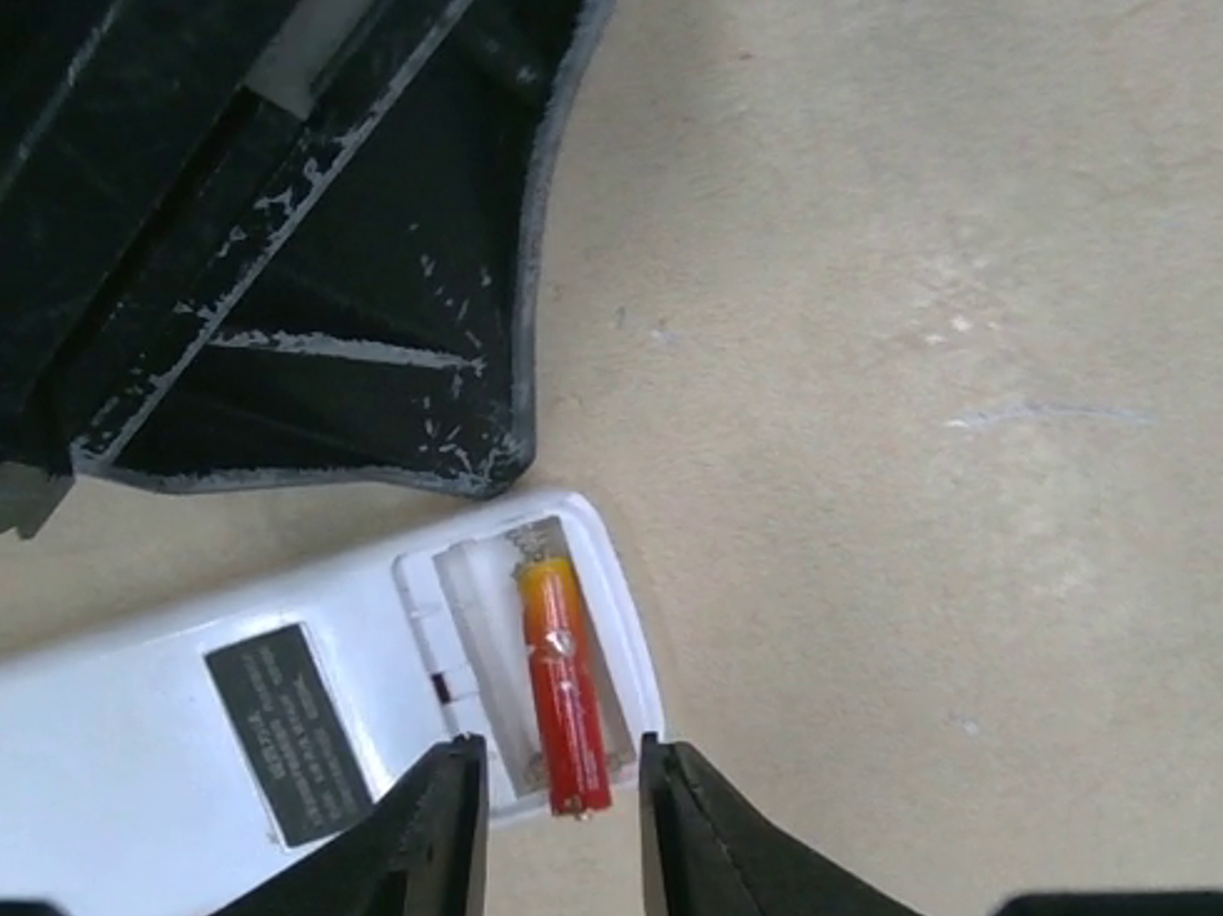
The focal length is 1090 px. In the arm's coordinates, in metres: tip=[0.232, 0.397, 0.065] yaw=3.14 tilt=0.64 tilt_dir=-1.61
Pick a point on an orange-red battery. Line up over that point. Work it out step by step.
Orange-red battery: at (555, 612)
Spot straight below the gripper: (562, 674)
Error right in the image ≈ -0.001 m
Error up in the image ≈ 0.010 m
Image right, in the arm's axes = (cos(yaw), sin(yaw)) = (cos(3.14), sin(3.14)) = (-1.000, 0.002)
Image up, in the arm's axes = (-sin(yaw), cos(yaw)) = (-0.002, -1.000)
Move = error right · image right + error up · image up = -0.001 · (-1.000, 0.002) + 0.010 · (-0.002, -1.000) = (0.001, -0.010) m
Target = tip + move = (0.232, 0.397) + (0.001, -0.010) = (0.233, 0.387) m
Distance to move = √(0.001² + (-0.010)²) = 0.010 m
Lined up before the move (within 0.02 m)? 0.010 < 0.02, so yes
